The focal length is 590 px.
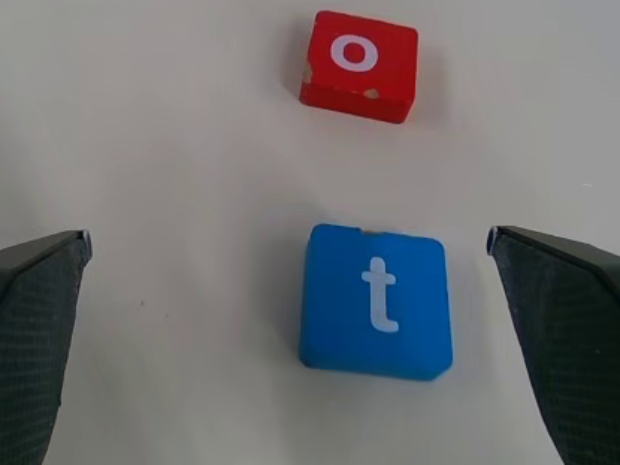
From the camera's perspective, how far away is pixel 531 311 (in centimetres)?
9.5

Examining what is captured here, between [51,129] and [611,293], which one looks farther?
[51,129]

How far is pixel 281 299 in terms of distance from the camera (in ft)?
0.44

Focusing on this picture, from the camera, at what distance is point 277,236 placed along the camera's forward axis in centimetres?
14.2

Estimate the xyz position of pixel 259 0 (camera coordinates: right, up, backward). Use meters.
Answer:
(-0.016, 0.073, -0.182)

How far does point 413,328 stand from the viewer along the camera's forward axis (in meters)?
0.12

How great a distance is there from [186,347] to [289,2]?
0.12 meters

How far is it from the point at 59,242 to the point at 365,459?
7.2cm

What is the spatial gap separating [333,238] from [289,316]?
20 millimetres

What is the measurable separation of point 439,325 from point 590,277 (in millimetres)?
51

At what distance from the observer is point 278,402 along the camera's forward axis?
12.3 cm

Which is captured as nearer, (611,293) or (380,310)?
(611,293)

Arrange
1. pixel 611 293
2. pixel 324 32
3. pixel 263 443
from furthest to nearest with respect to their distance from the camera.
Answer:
pixel 324 32
pixel 263 443
pixel 611 293

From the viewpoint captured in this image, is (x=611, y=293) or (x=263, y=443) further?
(x=263, y=443)

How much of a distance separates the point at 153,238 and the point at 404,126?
0.07m

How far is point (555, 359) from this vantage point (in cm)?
8.7

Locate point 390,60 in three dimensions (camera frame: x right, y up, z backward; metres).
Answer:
(0.022, 0.048, -0.164)

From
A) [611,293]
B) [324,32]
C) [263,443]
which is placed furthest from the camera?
[324,32]

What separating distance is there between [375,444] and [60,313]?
67 mm

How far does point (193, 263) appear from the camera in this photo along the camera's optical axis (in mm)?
135

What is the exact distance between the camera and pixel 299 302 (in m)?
0.14

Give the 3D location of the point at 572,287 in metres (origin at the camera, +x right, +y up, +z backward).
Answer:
(0.035, -0.007, -0.082)

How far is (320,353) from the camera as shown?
0.12 meters
